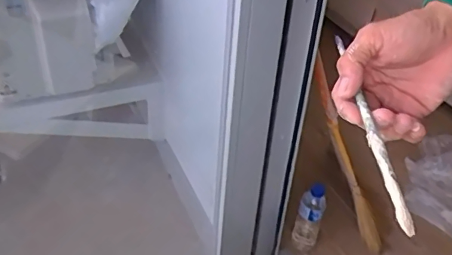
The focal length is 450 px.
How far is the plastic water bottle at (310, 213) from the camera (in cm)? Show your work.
Endpoints: (319, 182), (299, 251)
Physical size: about 17.5 cm
Size in pixels = sqrt((319 - 299)^2 + (251 - 182)^2) = 72 px
Distance from the camera = focal length * physical size / size in pixels = 450 * 17.5 / 72 = 109.4 cm
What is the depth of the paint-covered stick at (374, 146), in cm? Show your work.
Endpoints: (334, 34), (411, 236)
Physical size: about 16.5 cm
Size in pixels = sqrt((411 - 334)^2 + (236 - 34)^2) = 216 px
Distance from the camera = focal length * physical size / size in pixels = 450 * 16.5 / 216 = 34.4 cm
